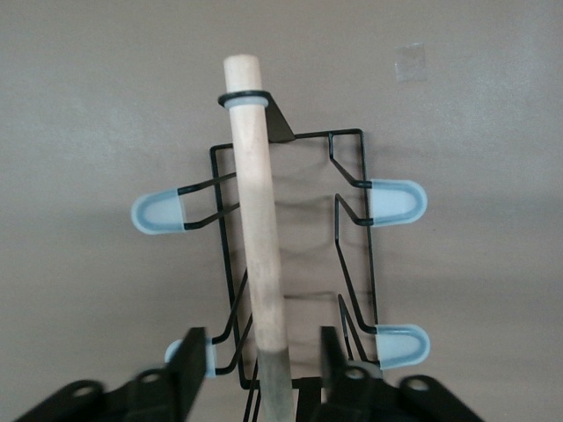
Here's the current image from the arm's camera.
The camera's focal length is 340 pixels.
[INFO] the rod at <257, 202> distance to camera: 13 cm
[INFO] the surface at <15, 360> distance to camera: 35 cm
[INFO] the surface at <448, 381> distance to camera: 31 cm
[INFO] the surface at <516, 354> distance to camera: 30 cm
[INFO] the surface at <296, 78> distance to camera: 29 cm
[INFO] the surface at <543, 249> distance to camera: 29 cm
